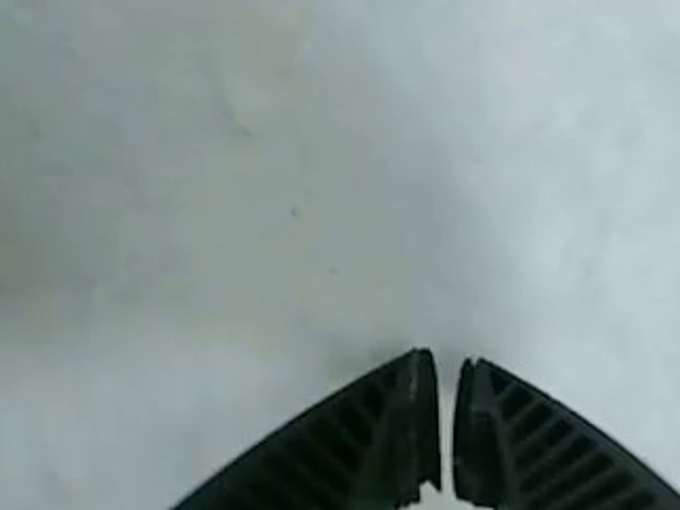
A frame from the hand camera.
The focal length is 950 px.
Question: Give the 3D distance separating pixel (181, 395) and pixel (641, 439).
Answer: 0.063 m

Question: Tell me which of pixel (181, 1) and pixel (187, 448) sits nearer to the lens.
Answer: Pixel (181, 1)

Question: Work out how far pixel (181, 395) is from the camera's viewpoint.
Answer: 0.133 m

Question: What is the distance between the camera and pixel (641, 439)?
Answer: 0.128 m

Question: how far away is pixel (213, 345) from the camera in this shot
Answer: 0.129 m

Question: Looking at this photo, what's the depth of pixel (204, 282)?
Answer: 0.126 m

